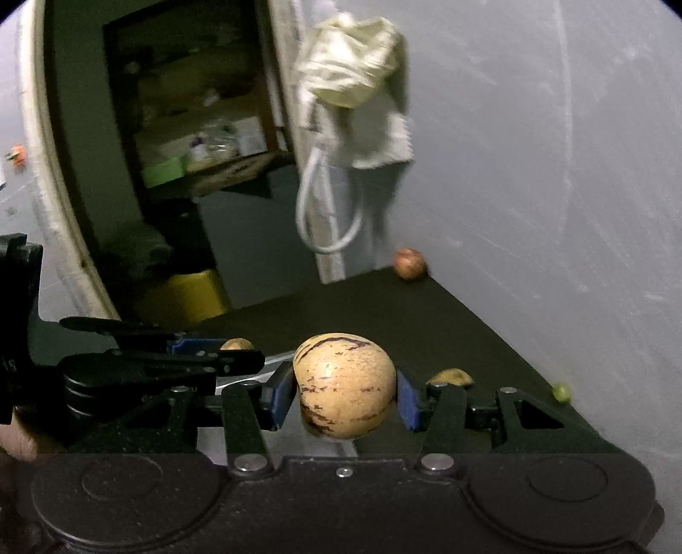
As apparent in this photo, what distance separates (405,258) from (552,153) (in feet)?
1.211

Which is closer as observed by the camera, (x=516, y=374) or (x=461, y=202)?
(x=516, y=374)

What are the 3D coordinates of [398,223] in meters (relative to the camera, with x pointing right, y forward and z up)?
(0.120, 0.715, 0.165)

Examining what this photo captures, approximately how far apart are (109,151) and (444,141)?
1966 millimetres

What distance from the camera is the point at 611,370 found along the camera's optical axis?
267 mm

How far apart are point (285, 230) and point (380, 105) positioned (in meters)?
0.797

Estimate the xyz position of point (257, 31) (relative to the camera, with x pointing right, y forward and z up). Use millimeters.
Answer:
(-554, 1441, 1652)

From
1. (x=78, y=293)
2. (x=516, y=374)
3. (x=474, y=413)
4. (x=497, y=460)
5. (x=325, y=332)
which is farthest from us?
(x=78, y=293)

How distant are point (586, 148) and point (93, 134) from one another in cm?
220.7

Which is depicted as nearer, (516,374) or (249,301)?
(516,374)

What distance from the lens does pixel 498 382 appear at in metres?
0.396

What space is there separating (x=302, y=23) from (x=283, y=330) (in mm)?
745

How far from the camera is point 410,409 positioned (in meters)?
0.102

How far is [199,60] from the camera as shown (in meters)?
1.441

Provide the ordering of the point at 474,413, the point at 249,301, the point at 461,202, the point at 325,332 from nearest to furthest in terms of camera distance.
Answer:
the point at 474,413 → the point at 461,202 → the point at 325,332 → the point at 249,301

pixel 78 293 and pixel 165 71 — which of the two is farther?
pixel 165 71

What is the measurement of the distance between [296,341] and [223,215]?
2.617 ft

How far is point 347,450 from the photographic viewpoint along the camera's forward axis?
0.334 m

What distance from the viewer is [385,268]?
0.694 m

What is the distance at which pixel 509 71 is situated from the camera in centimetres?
27.4

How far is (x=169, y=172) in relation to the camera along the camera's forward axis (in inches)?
63.93

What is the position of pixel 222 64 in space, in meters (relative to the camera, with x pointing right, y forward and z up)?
(-0.780, 1.516, 1.456)

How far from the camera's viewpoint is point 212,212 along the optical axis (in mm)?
1099
